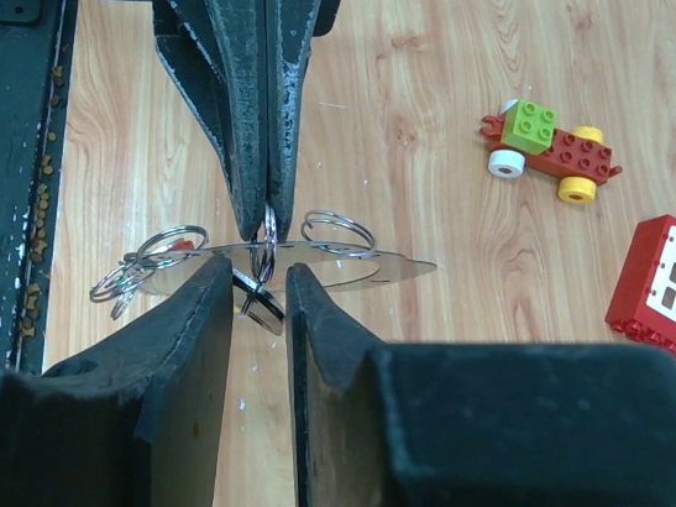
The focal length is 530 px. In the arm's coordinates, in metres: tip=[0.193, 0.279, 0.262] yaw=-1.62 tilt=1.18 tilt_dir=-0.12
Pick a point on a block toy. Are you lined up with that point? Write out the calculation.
Block toy: at (671, 287)
Going straight down, the gripper lands at: (212, 330)
Offset right in the image ≈ 0.348 m
Offset up in the image ≈ 0.032 m
Image right, in the arm's axes = (cos(yaw), sin(yaw)) = (cos(-1.62), sin(-1.62)) = (-0.049, -0.999)
Image up, in the arm's axes = (-sin(yaw), cos(yaw)) = (0.999, -0.049)
Move = offset right × image right + offset up × image up = 0.348 × (-0.049, -0.999) + 0.032 × (0.999, -0.049) = (0.015, -0.349) m
Goal = tip + move = (0.193, 0.279) + (0.015, -0.349) = (0.208, -0.070) m
Distance to move = √(0.015² + (-0.349)²) = 0.349 m
Lined up (within 0.02 m)? 0.349 ≥ 0.02, so no
